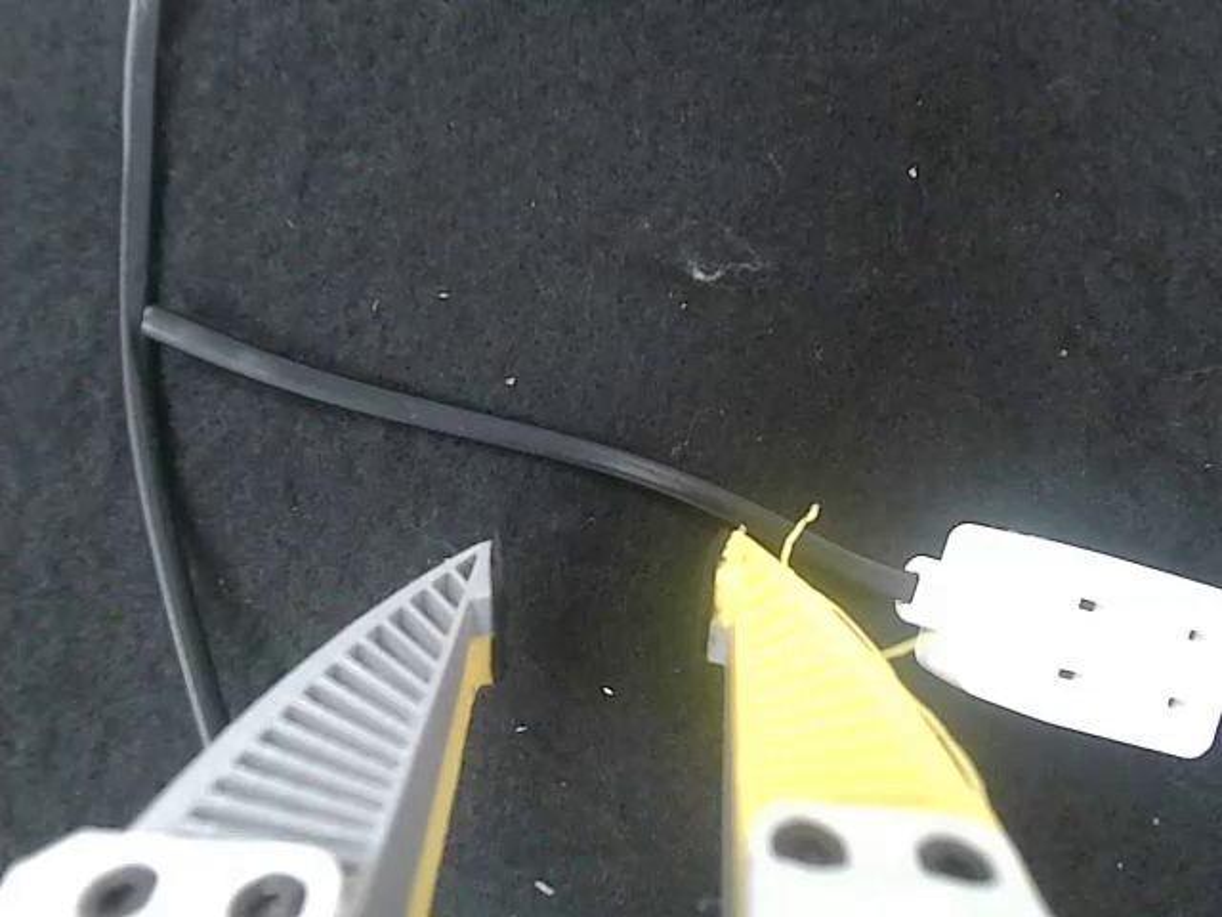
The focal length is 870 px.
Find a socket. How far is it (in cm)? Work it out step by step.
Pixel: (1070, 640)
Edge pixels: (1042, 720), (1088, 550)
Size in the image = √((1088 - 1042)² + (720 - 550)²) = 176 px
True size ≈ 2.9 cm
Depth = focal length · true size / size in the image = 870 · 2.9 / 176 = 14.3 cm
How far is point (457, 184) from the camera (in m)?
0.146
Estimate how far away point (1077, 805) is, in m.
0.160
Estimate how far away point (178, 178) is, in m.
0.140
